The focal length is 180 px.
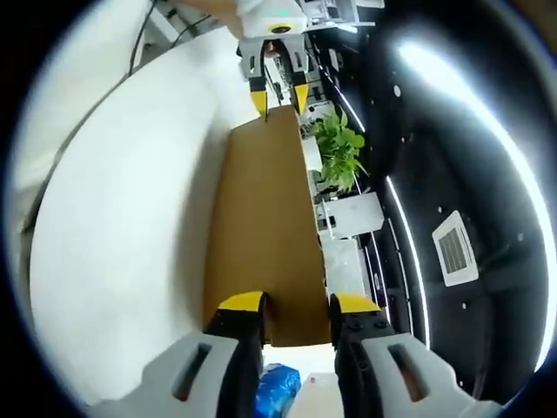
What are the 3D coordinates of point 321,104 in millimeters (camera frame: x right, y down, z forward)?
(872, -3362, 4977)

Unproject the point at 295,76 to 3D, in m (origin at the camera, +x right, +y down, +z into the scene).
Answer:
(0.003, -0.195, 0.209)

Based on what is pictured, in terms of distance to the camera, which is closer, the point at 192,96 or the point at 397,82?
the point at 192,96

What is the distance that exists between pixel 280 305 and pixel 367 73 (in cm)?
470.9

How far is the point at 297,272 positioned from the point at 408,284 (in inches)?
206.93

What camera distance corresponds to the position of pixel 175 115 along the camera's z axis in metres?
0.140

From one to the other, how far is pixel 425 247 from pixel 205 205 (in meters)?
3.796

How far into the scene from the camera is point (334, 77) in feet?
15.095

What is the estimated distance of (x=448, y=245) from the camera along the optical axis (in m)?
1.903

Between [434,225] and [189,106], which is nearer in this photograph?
[189,106]

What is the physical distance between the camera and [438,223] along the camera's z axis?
229.8 centimetres

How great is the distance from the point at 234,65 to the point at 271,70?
77.8 centimetres

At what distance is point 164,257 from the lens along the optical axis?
11.0 cm

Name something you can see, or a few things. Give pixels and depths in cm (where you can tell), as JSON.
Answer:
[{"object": "green plant", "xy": [339, 157], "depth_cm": 74.4}, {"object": "white table", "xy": [122, 208]}]

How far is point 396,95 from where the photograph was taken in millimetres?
2422

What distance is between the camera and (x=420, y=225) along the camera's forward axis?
2.916m

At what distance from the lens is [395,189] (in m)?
3.791

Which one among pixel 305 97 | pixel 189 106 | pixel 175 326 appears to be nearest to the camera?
pixel 175 326
